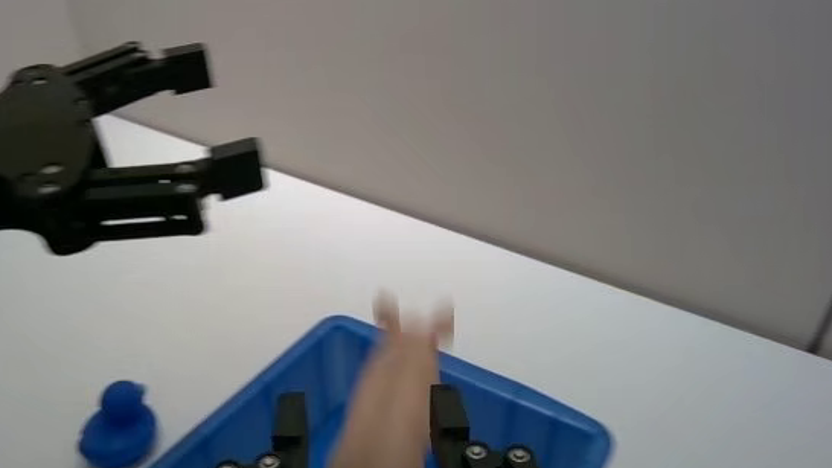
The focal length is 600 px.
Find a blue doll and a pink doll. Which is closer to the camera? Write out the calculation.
Blue doll: pixel (118, 423), depth ≈ 37.1 cm
Pink doll: pixel (386, 426), depth ≈ 16.4 cm
Depths: 16.4 < 37.1
Closer: pink doll
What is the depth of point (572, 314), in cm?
48.3
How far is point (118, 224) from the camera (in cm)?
19.9
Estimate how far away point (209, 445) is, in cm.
30.8
